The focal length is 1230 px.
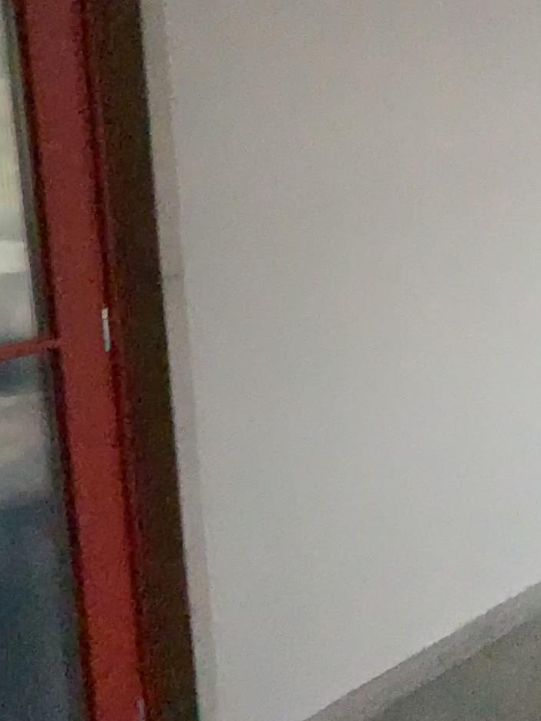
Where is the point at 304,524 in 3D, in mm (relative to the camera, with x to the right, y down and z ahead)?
(81, 395, 2978)

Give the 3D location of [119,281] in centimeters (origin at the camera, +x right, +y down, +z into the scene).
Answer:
(-31, -16, 254)

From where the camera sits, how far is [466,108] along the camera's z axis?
3.38 metres

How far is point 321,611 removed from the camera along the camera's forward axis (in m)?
3.06

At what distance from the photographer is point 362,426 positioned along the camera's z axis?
313 centimetres

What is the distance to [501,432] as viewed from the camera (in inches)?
144

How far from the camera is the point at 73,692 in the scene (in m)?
2.57

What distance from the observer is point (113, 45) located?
247 cm

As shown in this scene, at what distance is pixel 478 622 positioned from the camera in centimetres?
361

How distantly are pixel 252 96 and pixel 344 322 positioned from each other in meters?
0.62

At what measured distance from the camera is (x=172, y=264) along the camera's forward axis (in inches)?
100

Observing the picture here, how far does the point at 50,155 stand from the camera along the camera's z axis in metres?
2.43

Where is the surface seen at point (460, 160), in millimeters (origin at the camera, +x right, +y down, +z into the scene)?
(515, -545, 3385)
